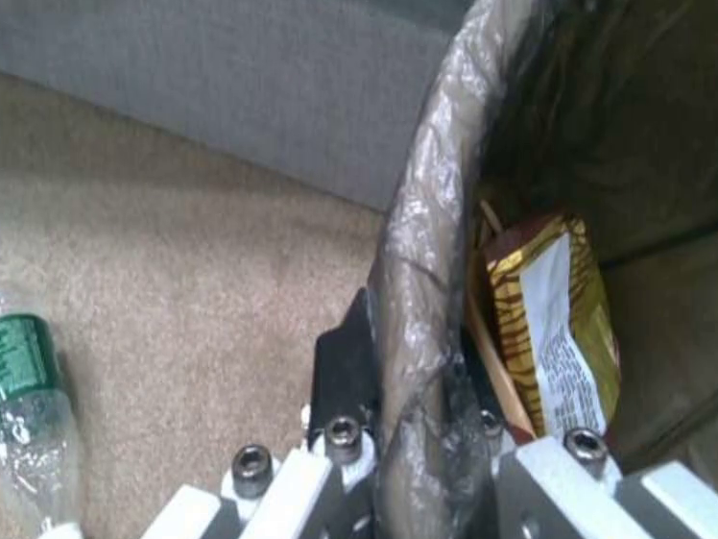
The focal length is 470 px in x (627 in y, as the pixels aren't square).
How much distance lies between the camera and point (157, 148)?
511 mm

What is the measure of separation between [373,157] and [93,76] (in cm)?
29.8

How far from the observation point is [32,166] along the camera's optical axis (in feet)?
1.565

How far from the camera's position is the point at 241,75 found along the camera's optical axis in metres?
0.435

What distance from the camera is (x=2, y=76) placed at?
507 millimetres

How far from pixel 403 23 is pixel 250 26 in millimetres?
134

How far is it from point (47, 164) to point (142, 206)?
10.5 cm

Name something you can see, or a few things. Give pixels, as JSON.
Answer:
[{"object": "green-labelled clear bottle", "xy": [18, 412]}]

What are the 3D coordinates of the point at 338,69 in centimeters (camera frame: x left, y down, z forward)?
(1.7, -12.3, 39.4)

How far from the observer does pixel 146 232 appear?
0.472 meters

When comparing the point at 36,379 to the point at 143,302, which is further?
the point at 143,302

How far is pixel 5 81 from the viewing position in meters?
0.505

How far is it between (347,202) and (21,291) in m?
0.320

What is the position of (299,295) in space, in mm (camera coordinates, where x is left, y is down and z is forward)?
(60, 20, 474)

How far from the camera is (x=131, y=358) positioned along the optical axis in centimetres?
42.0

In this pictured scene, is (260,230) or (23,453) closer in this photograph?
(23,453)

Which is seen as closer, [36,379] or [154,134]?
[36,379]

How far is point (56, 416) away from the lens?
0.360 m
